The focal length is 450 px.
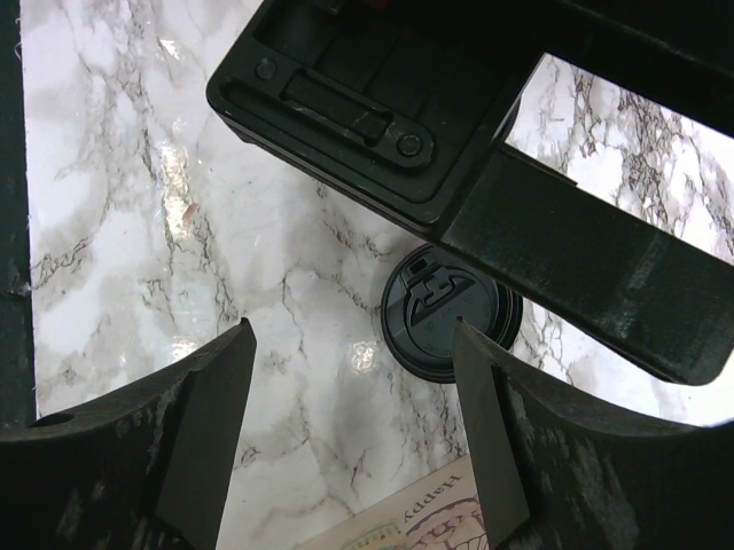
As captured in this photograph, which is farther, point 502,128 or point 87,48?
point 87,48

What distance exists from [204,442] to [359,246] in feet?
0.641

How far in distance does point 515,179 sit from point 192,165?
0.241 meters

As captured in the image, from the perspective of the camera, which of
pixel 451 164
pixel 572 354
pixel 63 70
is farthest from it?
pixel 572 354

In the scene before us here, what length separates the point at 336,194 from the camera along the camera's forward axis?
28.5 centimetres

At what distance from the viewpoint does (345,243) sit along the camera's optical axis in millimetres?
287

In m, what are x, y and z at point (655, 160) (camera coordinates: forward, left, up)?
(0.315, -0.201, 0.082)

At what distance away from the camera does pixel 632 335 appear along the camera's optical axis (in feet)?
0.240

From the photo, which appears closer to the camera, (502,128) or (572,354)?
(502,128)

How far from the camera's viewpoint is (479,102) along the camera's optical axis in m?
0.077

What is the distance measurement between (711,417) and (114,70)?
18.44 inches

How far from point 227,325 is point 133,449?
0.692 ft

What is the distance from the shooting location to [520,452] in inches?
3.33

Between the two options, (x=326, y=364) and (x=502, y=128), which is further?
(x=326, y=364)

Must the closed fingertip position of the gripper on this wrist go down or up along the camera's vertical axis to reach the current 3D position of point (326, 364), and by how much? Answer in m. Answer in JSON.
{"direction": "down", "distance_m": 0.036}

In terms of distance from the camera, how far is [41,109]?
0.260 meters

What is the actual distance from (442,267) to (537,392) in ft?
0.667

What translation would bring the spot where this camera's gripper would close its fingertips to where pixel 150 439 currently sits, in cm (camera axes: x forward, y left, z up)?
(-6.9, 3.3, -0.9)

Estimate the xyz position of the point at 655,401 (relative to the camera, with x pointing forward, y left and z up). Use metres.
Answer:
(0.322, -0.206, -0.090)

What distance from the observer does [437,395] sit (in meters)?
0.299

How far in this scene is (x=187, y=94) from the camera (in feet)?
0.889

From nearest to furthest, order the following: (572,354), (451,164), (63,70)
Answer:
(451,164)
(63,70)
(572,354)

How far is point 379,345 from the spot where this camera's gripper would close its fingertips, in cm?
14.6

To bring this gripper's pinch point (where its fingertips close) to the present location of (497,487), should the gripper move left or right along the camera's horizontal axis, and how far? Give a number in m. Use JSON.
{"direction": "right", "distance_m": 0.035}

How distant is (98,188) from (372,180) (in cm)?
25.1

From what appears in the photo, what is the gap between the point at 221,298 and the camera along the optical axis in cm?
27.8

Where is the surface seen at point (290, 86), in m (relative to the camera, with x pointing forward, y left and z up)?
(0.081, 0.014, 0.035)
